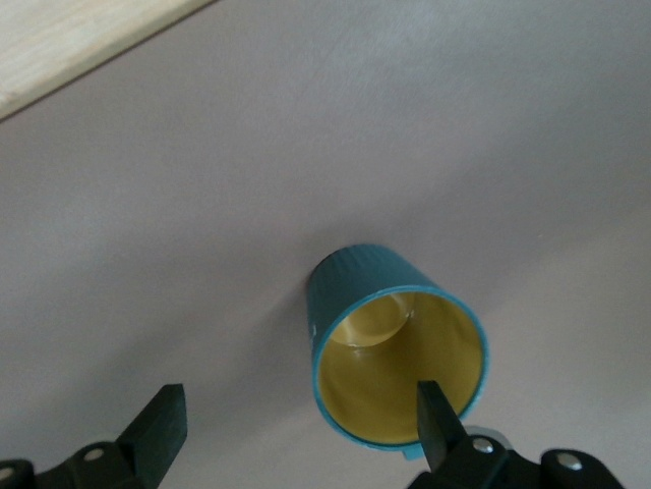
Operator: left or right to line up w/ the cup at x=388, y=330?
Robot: right
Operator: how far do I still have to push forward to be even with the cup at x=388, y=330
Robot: 9.9 centimeters
